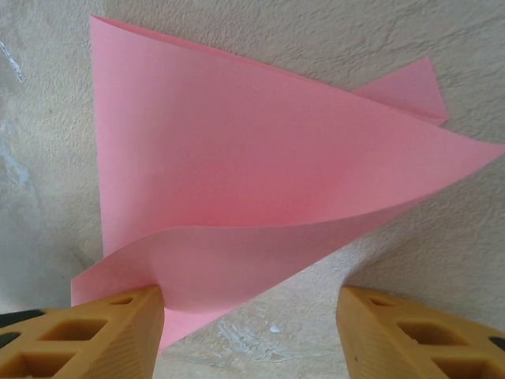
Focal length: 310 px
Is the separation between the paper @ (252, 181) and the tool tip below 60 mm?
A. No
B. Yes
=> B. Yes
